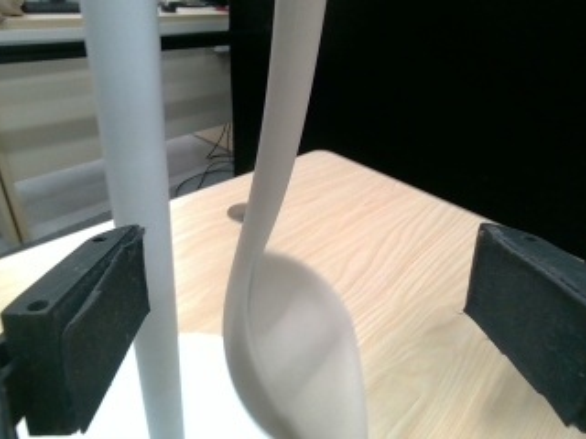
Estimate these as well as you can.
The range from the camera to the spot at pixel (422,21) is 104 centimeters.
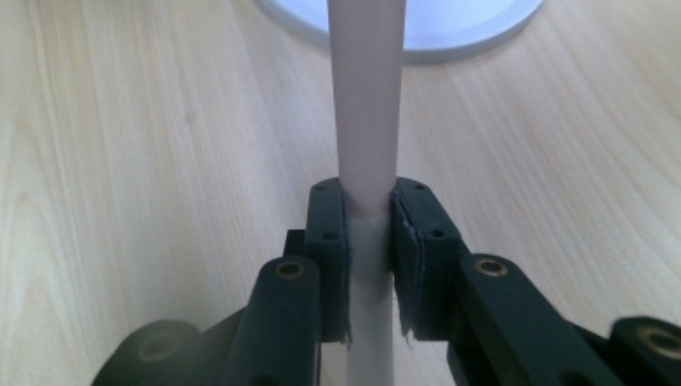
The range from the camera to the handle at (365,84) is 8 centimeters.
